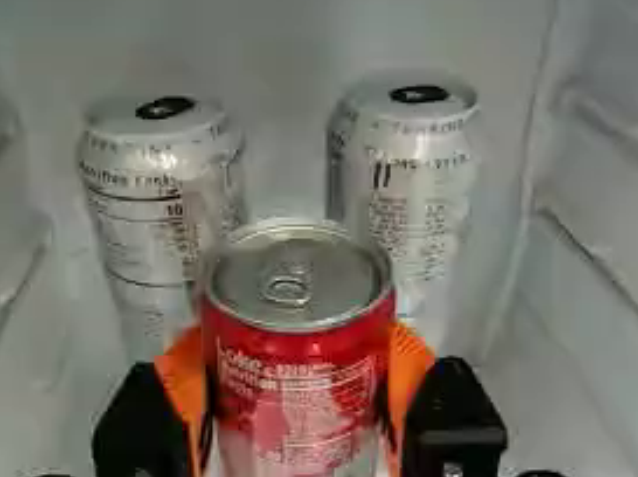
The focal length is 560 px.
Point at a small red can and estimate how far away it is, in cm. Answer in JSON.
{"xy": [300, 295], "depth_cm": 15.3}
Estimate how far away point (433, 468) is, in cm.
12.7
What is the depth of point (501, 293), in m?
0.484
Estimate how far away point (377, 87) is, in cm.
23.4
